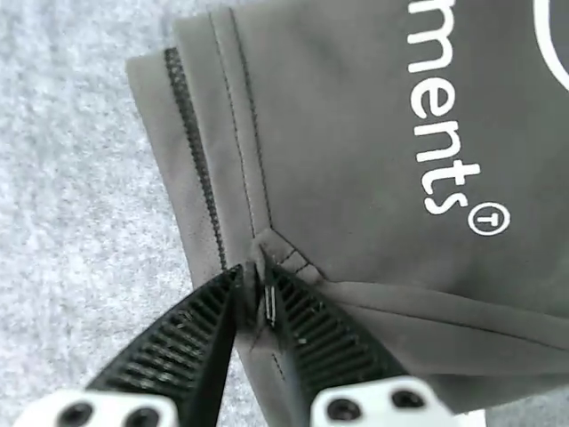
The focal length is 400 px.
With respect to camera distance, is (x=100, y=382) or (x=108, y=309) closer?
(x=100, y=382)

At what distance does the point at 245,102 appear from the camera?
0.420 feet

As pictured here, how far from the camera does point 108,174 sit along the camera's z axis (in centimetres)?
13.8

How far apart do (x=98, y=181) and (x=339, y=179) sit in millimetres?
82

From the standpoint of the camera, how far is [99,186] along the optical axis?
13.9cm

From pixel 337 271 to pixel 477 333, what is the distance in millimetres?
50

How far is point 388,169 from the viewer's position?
0.433ft

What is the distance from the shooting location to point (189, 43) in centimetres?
12.6

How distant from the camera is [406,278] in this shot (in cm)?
13.6

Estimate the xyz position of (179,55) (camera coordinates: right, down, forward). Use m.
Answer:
(-0.030, -0.048, 0.127)

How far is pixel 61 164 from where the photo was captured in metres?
0.138

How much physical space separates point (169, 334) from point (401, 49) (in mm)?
105

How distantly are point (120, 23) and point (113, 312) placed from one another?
3.90 inches

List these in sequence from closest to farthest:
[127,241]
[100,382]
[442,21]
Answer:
[100,382]
[442,21]
[127,241]

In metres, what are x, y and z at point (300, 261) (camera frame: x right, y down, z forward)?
(0.009, 0.018, 0.137)

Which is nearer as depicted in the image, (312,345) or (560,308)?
(312,345)

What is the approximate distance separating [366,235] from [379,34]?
6.3 centimetres

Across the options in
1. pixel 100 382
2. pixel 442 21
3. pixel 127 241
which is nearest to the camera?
pixel 100 382

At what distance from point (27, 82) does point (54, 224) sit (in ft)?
0.158

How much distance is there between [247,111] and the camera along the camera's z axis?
0.128 m

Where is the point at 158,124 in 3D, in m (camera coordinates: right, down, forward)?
(-0.037, -0.027, 0.131)

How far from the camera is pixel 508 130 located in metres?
0.128

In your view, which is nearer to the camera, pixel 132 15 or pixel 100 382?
pixel 100 382
